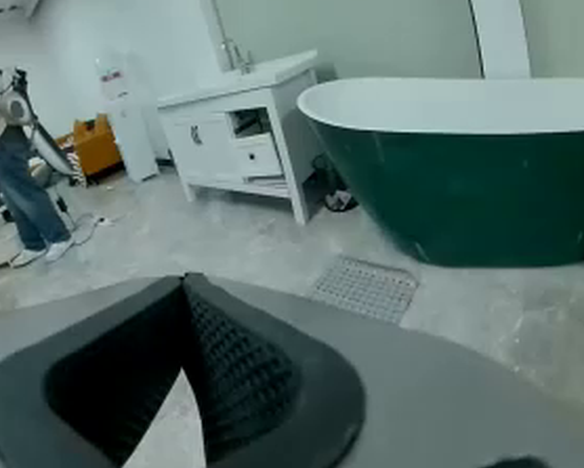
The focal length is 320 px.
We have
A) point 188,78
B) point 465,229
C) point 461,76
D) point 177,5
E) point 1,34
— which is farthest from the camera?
point 1,34

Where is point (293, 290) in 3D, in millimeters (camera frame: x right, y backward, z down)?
(7, -1380, 230)

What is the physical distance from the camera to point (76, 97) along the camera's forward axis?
11.588 ft

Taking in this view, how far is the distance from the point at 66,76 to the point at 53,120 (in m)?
1.050

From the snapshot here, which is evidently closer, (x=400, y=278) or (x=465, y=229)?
(x=465, y=229)

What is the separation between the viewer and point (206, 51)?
195.3cm

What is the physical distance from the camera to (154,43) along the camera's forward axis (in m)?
2.151

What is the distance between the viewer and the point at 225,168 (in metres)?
1.843

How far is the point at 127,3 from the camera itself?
6.583 ft

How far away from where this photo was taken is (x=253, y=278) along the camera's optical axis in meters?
1.484

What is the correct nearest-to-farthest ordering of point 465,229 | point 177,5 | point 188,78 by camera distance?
point 465,229 → point 177,5 → point 188,78

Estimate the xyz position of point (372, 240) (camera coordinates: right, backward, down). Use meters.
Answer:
(0.364, -1.539, 0.035)

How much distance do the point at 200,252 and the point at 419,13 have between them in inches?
66.40

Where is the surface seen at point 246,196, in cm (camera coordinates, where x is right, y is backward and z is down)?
(-30.1, -218.7, -25.0)

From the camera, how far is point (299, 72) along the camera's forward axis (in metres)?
1.509

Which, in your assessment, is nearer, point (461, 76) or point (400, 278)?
point (400, 278)

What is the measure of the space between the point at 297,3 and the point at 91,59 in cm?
278.0

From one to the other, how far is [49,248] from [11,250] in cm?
51.8

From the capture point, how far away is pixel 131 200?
252.1 centimetres

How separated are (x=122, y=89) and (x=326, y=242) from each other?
93.67 inches

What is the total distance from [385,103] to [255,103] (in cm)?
62.5

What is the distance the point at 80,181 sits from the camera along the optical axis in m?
3.135

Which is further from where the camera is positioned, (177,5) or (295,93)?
(177,5)
